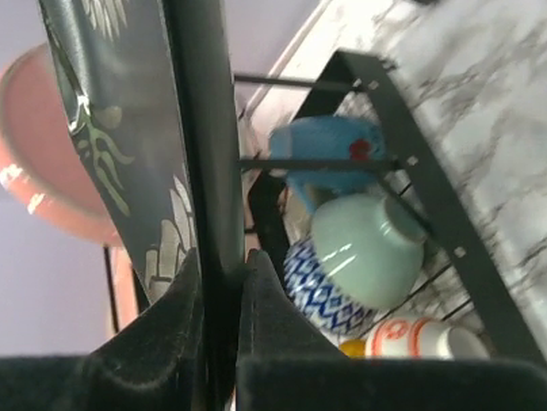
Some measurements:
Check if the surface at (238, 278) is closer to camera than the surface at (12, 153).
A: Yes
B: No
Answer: A: Yes
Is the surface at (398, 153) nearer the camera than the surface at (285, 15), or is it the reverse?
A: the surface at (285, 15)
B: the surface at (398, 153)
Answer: B: the surface at (398, 153)
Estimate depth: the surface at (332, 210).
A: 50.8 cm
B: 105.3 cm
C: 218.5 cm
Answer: A: 50.8 cm
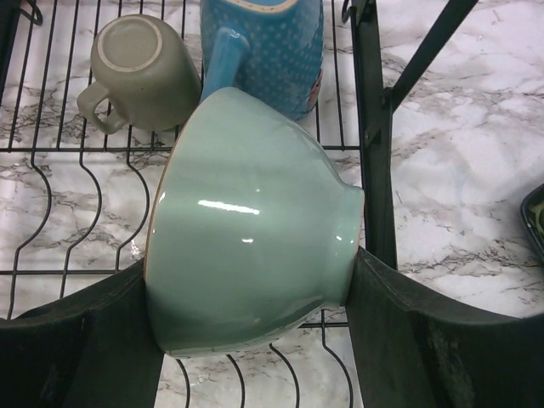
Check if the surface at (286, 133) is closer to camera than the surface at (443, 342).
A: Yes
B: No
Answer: B: No
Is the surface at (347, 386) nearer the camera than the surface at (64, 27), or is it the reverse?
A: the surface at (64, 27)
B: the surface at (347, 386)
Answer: B: the surface at (347, 386)
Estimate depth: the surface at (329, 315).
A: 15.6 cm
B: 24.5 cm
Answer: B: 24.5 cm
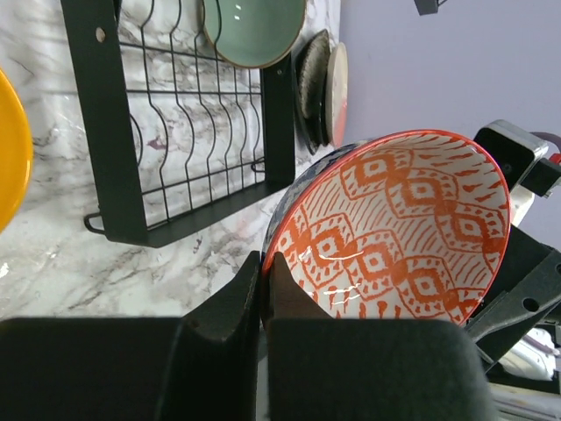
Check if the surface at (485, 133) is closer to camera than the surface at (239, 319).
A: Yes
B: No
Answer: B: No
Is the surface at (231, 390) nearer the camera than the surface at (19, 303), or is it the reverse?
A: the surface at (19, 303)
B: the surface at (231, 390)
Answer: B: the surface at (231, 390)
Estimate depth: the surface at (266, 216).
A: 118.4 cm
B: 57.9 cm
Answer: B: 57.9 cm
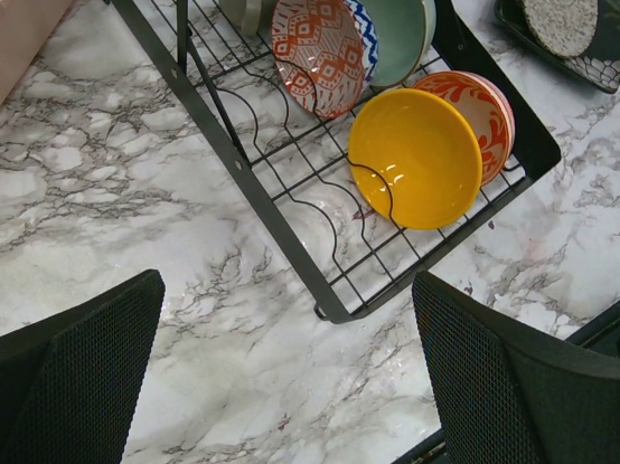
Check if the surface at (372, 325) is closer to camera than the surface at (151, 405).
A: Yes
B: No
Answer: B: No
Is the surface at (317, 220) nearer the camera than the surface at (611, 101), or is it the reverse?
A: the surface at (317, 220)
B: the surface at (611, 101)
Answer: A: the surface at (317, 220)
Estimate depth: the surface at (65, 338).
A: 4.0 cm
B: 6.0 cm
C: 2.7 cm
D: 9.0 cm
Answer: D: 9.0 cm
